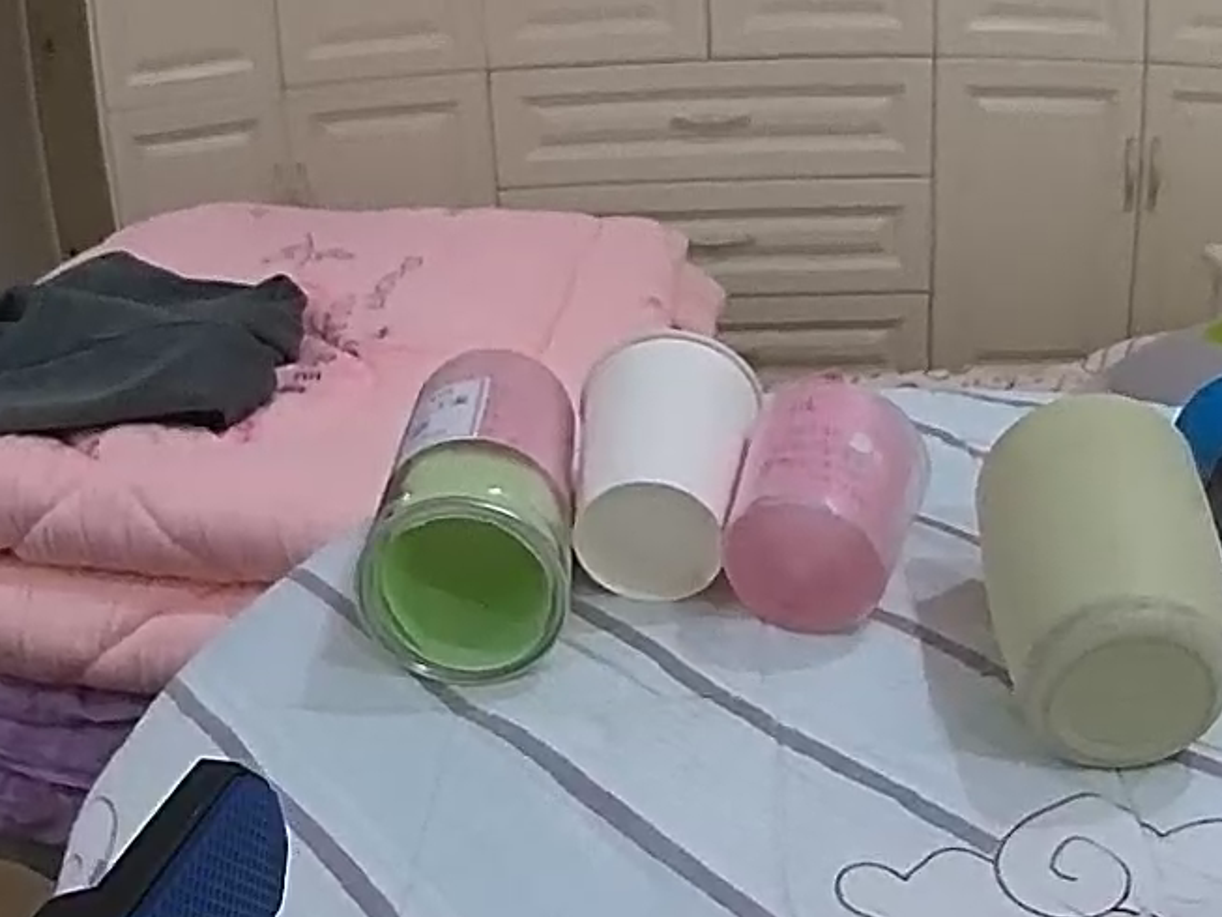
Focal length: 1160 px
In normalised coordinates running from -1 at the left edge to +1 at the right edge, is the pink cup at (822, 502)'s horizontal coordinate negative or positive? positive
Does a tool sliding straight from the pale green cup at (1103, 601) to the white paper cup at (663, 465) move toward the image's left edge? yes
Suppose someone at the camera is told the pale green cup at (1103, 601) is rightward of the pink cup at (822, 502). Were they told the truth? yes
